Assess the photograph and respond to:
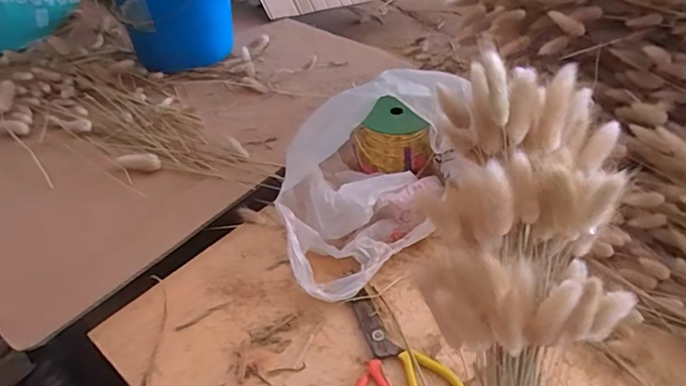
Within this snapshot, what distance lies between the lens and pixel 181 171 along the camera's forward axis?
647 millimetres

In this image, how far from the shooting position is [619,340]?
47.0cm

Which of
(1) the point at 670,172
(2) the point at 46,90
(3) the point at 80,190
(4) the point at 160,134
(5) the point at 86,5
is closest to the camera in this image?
(1) the point at 670,172

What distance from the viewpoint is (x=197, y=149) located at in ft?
2.184

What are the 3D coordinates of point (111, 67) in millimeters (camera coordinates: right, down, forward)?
(-368, -200, 803)

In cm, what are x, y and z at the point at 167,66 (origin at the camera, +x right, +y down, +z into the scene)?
(-29.0, -20.9, 83.4)

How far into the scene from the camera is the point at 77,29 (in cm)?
98.9

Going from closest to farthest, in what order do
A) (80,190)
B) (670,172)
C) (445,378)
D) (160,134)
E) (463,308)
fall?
(463,308) < (445,378) < (670,172) < (80,190) < (160,134)

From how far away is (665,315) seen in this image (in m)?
0.470

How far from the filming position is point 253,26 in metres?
0.995

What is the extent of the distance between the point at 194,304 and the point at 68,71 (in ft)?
1.638

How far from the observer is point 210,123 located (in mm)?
730

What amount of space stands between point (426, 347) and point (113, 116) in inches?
21.32

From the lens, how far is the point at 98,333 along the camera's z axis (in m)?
0.514

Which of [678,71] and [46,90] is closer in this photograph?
[678,71]

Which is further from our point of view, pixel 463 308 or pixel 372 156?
pixel 372 156

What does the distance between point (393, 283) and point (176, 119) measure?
0.399 metres

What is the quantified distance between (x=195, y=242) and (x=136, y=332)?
0.118 meters

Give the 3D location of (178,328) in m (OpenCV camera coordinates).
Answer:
(-0.167, 0.137, 0.513)

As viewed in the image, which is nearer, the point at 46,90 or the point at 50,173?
the point at 50,173

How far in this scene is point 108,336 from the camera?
0.511 m

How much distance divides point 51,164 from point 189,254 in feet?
0.808

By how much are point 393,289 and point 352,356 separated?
0.293 feet
